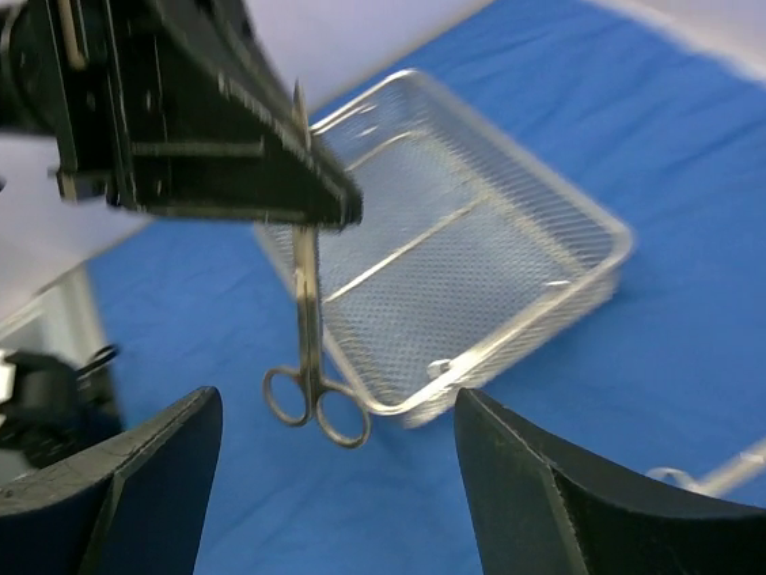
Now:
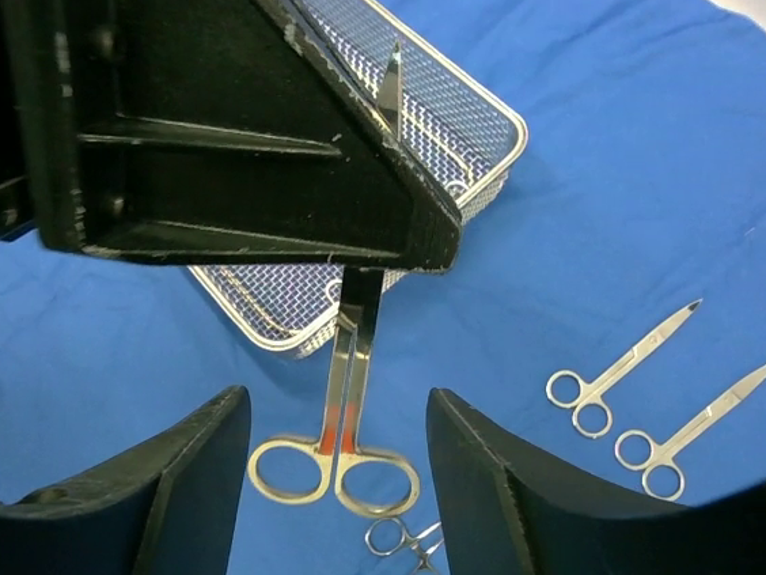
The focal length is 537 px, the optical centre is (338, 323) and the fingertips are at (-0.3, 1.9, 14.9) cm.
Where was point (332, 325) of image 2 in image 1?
[443, 395]
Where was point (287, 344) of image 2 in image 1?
[397, 409]
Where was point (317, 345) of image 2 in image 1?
[430, 416]
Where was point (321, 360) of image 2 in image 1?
[439, 436]
